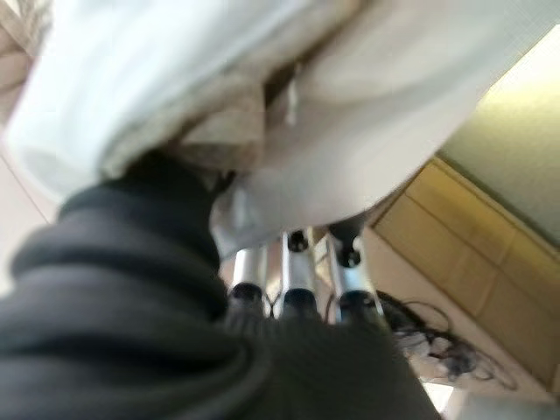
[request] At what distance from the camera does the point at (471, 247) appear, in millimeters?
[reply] 540 millimeters
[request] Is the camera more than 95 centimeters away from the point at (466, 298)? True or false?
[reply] false
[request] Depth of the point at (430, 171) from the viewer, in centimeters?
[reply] 59.8 centimeters
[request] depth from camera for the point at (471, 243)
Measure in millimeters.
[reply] 543 millimeters
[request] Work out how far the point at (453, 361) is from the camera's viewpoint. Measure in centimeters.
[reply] 58.6 centimeters
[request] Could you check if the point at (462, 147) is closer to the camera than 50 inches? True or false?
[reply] true
